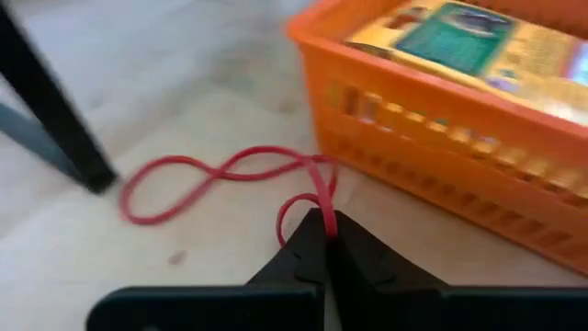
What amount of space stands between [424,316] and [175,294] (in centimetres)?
3.2

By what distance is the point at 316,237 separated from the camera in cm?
8.2

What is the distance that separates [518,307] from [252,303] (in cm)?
3.2

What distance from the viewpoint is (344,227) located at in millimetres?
89

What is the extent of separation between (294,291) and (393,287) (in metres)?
0.030

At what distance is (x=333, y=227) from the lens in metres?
0.090

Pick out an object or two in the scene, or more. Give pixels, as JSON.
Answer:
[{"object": "yellow-and-green crayon box", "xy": [469, 41]}]

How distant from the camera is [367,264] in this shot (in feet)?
0.220

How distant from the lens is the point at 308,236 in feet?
0.271

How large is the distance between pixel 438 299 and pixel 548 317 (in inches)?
0.52

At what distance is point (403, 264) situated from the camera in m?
0.066

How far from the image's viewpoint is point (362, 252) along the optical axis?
0.073 m

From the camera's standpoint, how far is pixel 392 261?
6.8cm

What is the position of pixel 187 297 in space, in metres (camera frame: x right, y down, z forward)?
(-0.013, 0.015, 0.035)

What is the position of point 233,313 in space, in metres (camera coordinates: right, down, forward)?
(-0.008, 0.018, 0.036)
